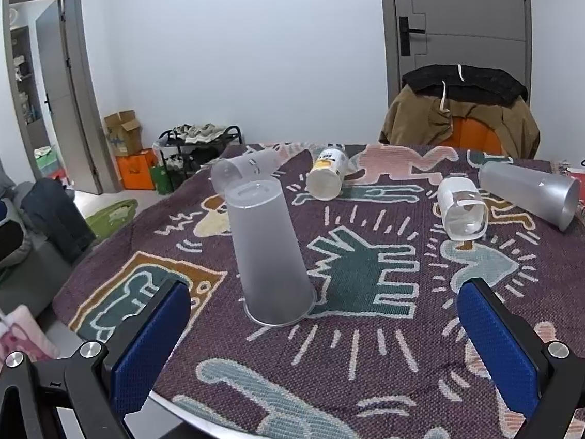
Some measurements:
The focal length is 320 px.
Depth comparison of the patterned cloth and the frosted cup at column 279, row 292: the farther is the frosted cup.
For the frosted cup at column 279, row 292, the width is 6.4 centimetres.
